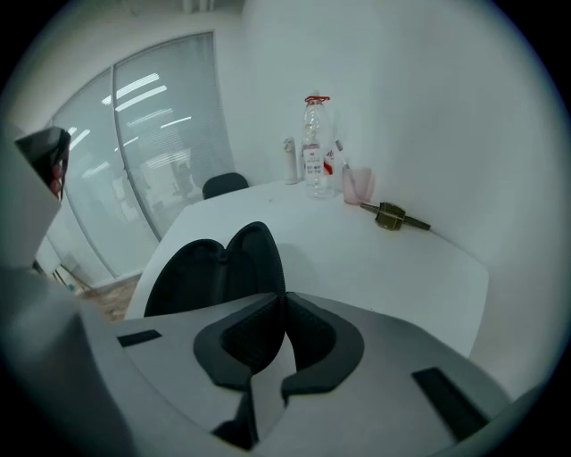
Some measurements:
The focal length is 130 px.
**What's the depth of pixel (257, 144) in this frame? Measure in metres. Return JSON.**
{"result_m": 1.063}

**How far back from the lens is pixel (335, 212)? Measure in metres. Return JSON.**
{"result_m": 0.329}

**What's the spatial distance between pixel (332, 245) and pixel (388, 126)? Measure in metres. Return JSON.**
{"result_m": 0.297}

**If I'm looking through this camera, how far away is pixel (235, 163)? Measure in metres. Return JSON.**
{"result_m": 1.271}

